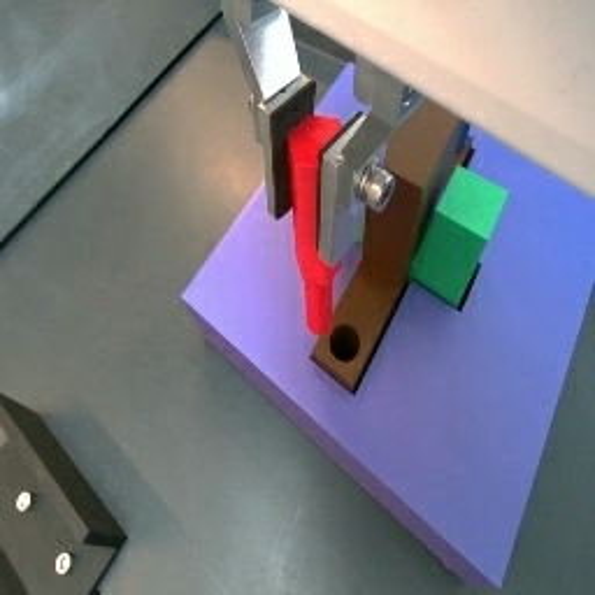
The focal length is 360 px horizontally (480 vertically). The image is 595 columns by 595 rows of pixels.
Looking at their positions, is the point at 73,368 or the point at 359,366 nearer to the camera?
the point at 359,366

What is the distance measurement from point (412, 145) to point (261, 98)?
0.308ft

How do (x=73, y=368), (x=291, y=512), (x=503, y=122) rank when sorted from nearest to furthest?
(x=503, y=122), (x=291, y=512), (x=73, y=368)

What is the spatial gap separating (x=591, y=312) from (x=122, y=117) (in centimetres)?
48.7

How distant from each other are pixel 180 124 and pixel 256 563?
343 millimetres

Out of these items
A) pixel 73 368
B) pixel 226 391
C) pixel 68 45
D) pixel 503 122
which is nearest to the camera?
pixel 503 122

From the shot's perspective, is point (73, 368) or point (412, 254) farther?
point (73, 368)

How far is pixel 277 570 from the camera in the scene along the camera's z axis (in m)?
0.237

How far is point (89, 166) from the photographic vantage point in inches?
15.71

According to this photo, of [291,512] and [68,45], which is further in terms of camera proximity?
[68,45]

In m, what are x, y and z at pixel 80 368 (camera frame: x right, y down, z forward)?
(-0.180, 0.046, 0.307)

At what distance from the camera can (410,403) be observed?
0.709 ft

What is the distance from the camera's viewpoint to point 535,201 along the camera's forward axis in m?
0.261

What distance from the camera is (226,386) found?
28.8cm

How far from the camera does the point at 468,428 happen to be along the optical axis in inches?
8.16

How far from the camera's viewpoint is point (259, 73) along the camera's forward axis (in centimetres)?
12.3

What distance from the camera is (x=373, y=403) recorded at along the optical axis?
0.717ft

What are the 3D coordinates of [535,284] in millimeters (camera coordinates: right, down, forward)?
(161, -6, 237)

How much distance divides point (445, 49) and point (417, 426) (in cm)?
17.8

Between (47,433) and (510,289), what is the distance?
347mm

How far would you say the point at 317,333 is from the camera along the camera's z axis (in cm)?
20.4

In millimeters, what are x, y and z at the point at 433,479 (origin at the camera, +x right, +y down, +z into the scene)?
(79, 76, 199)

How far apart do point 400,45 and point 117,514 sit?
11.27 inches
